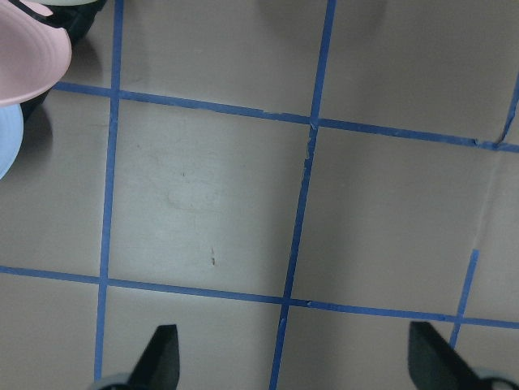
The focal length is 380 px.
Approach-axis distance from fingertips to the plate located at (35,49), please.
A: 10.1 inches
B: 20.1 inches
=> A
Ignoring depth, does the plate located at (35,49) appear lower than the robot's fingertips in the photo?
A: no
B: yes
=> A
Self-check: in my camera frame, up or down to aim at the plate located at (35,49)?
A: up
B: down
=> A
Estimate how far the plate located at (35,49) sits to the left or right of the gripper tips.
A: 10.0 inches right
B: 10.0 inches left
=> B
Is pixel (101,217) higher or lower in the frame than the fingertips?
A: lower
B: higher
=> B
